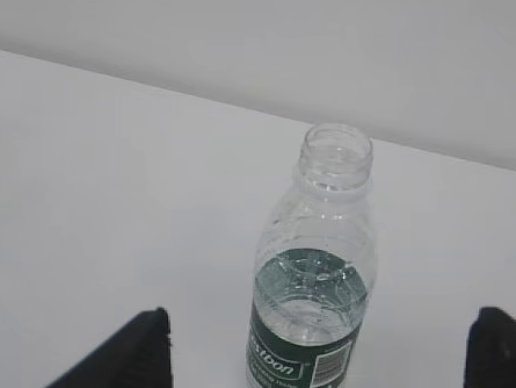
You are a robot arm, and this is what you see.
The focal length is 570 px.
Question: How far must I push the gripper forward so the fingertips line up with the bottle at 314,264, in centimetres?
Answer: 12.1

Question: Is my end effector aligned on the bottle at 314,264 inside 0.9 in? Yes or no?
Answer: No.

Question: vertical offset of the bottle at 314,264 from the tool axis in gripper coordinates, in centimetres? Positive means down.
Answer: 5.4

